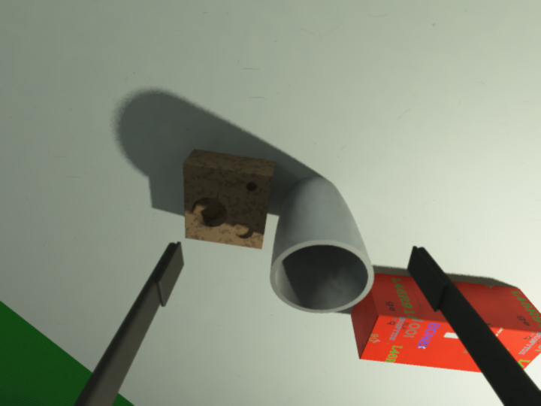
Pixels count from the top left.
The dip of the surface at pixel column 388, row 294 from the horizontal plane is 90 deg.
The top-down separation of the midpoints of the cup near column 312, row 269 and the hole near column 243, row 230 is 6.3 centimetres.
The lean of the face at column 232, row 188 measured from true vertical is 90 deg.
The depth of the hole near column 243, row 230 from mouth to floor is 0.4 centimetres.
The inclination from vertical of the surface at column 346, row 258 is 3 deg.
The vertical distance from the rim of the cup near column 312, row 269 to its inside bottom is 9.5 centimetres.
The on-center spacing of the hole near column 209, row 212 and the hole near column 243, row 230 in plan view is 3.3 centimetres.
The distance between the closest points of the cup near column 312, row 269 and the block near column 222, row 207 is 1.0 centimetres.
